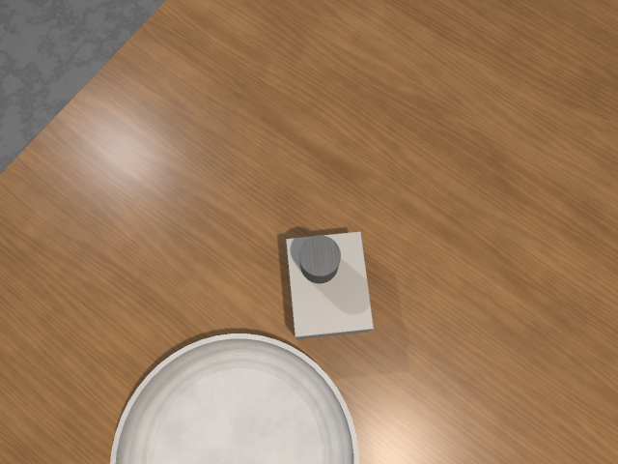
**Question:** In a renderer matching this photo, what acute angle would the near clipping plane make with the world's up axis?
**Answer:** 75 degrees

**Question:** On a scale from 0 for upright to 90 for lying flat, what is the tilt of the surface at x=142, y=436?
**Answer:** 63 degrees

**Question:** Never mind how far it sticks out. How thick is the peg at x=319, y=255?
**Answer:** 0.033 metres

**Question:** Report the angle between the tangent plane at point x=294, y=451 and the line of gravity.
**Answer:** 90 degrees

